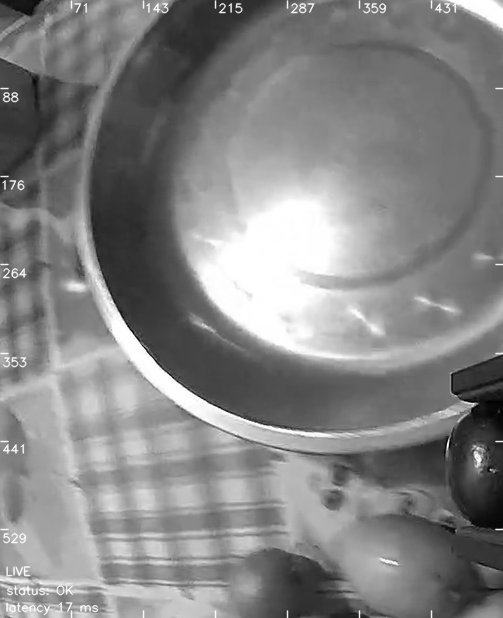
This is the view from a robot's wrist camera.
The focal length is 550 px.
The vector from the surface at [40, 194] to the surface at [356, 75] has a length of 19.3 cm.
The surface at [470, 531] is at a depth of 10.0 cm.
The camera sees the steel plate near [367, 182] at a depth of 21.8 cm.
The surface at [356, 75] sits 22.4 cm from the camera.
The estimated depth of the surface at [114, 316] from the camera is 23.2 cm.
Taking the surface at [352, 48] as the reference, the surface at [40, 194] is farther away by 8.8 cm.
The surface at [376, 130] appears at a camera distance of 21.8 cm.
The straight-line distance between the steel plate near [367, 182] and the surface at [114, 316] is 11.9 cm.
